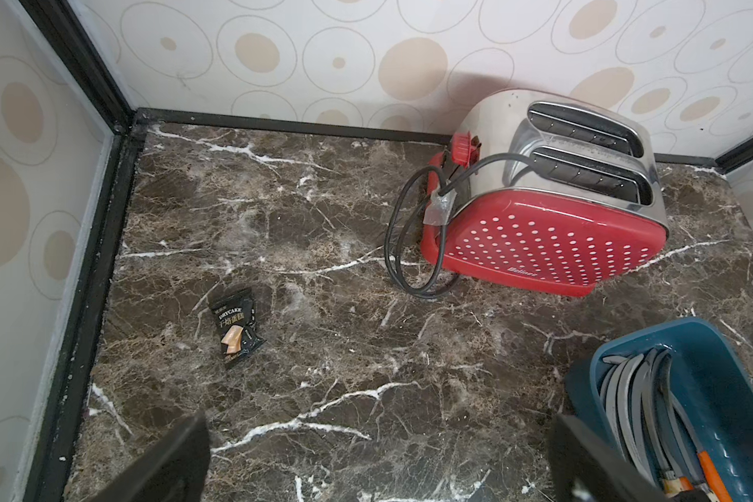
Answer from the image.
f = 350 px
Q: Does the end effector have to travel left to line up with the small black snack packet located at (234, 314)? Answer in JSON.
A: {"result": true}
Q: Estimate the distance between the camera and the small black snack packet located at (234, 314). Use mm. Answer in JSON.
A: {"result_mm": 417}
